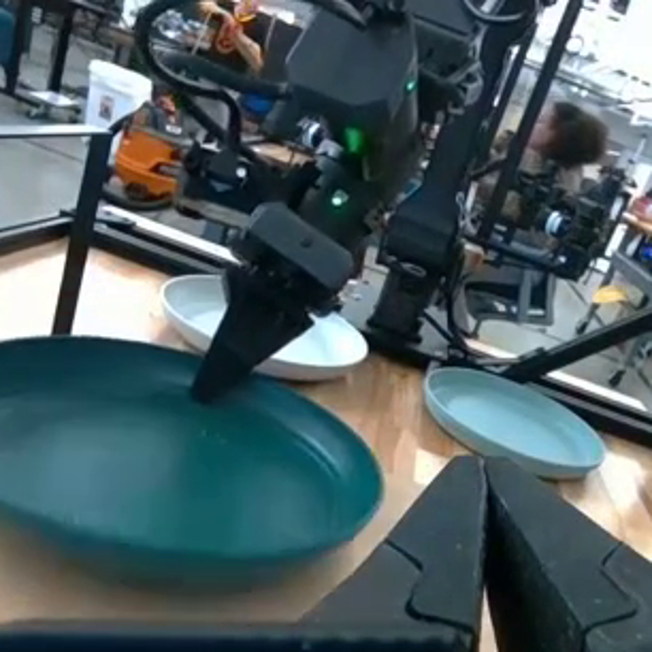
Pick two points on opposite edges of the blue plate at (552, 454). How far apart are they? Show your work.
Physical span ≈ 18.2 cm
Opposite edges: (426, 390), (602, 460)
Span in pixels = √((602 - 426)² + (460 - 390)²) = 189 px
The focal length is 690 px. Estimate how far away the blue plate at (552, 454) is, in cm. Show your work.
Depth = focal length × physical span / span in pixels = 690 × 18.2 / 189 = 66.4 cm
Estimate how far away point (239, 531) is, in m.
0.314
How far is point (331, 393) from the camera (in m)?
0.619
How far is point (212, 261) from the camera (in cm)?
80.6
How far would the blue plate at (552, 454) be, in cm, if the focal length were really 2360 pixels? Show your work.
Depth = focal length × physical span / span in pixels = 2360 × 18.2 / 189 = 227.3 cm
